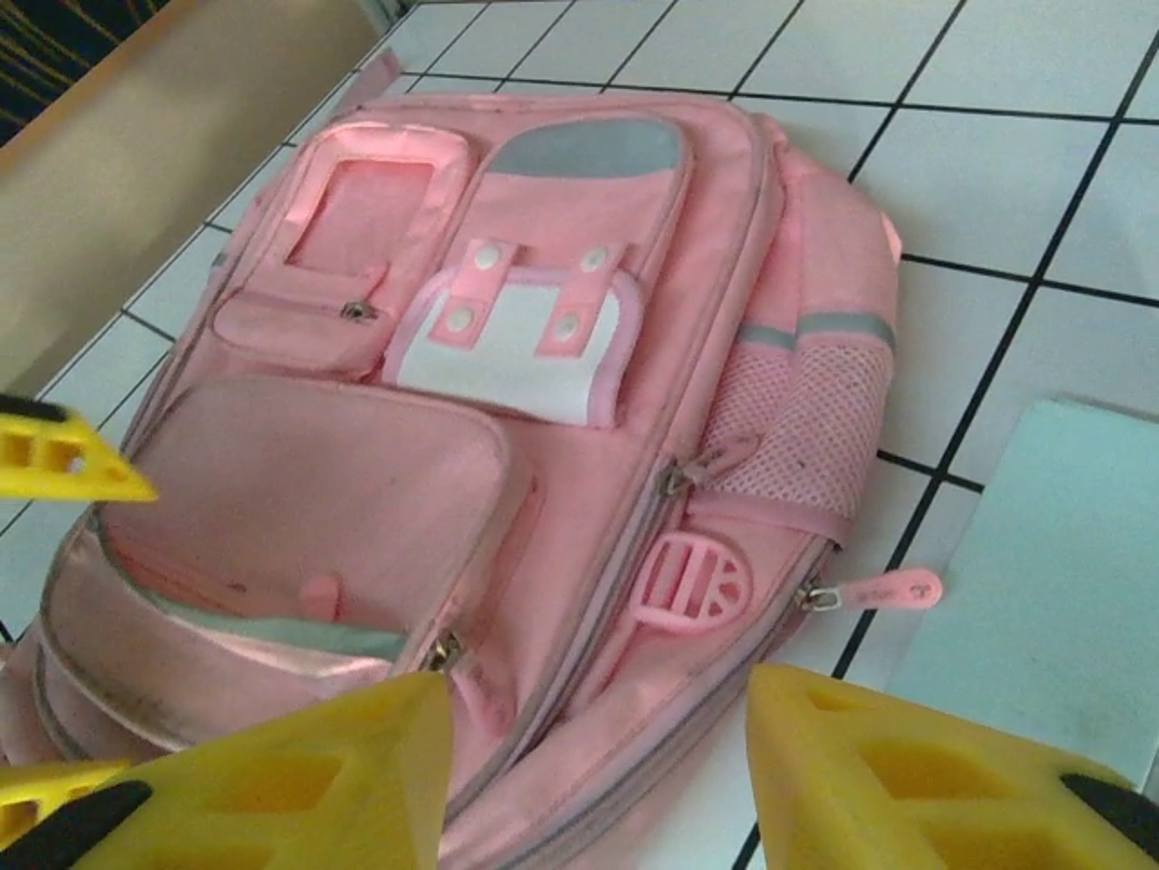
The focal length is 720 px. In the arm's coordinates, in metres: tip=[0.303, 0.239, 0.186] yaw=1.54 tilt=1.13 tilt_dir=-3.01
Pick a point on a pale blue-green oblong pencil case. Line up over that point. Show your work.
Pale blue-green oblong pencil case: pixel (1069, 580)
Spot straight below the gripper: (780, 858)
Gap right in the image ≈ 0.102 m
Gap up in the image ≈ 0.065 m
Image right, in the arm's axes = (cos(yaw), sin(yaw)) = (cos(1.54), sin(1.54)) = (0.031, 1.000)
Image up, in the arm's axes = (-sin(yaw), cos(yaw)) = (-1.000, 0.031)
Move = gap right · image right + gap up · image up = 0.102 · (0.031, 1.000) + 0.065 · (-1.000, 0.031) = (-0.062, 0.104) m
Goal = tip + move = (0.303, 0.239) + (-0.062, 0.104) = (0.241, 0.343) m
Length of the move = √((-0.062)² + 0.104²) = 0.121 m
Lined up before the move (within 0.02 m)? 0.121 ≥ 0.02, so no
